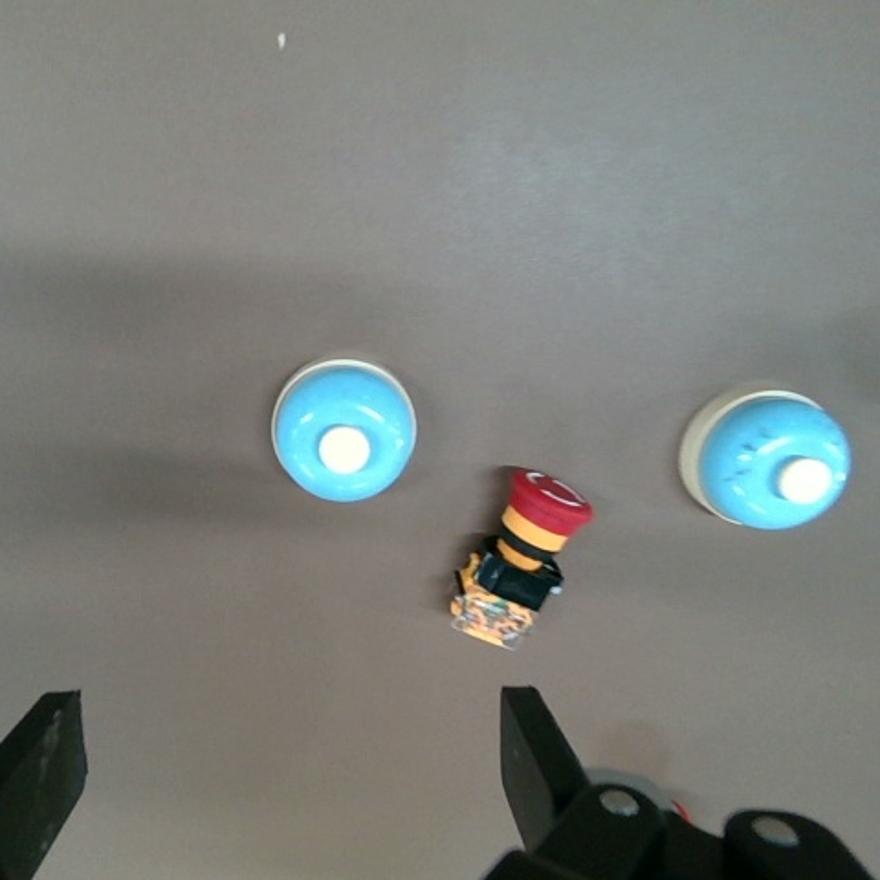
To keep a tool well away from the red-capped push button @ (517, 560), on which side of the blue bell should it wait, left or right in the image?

Left.

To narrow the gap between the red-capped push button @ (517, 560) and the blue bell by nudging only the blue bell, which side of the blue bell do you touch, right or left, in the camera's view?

Left.

